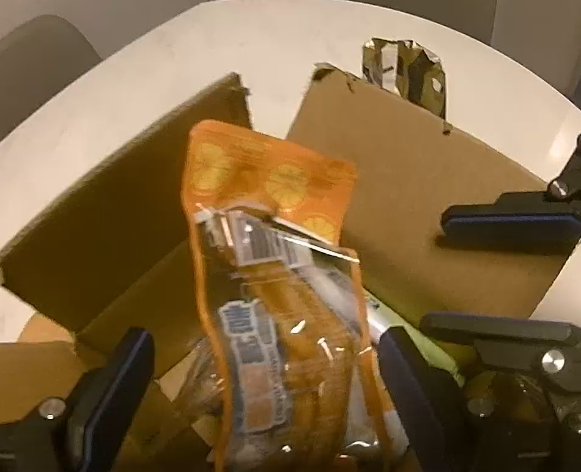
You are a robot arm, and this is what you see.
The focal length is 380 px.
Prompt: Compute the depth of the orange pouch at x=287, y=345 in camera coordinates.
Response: roughly 0.144m

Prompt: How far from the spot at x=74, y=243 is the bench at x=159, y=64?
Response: roughly 0.468m

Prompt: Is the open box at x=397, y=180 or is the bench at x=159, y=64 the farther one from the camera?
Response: the bench

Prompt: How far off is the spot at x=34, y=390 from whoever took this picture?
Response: roughly 0.119m

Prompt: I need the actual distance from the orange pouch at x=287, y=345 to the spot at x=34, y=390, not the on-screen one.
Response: roughly 0.109m

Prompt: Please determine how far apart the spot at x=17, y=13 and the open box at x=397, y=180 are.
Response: roughly 0.982m

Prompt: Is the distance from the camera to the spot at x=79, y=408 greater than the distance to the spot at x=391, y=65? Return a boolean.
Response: false

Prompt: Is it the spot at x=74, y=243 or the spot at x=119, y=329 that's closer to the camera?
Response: the spot at x=74, y=243

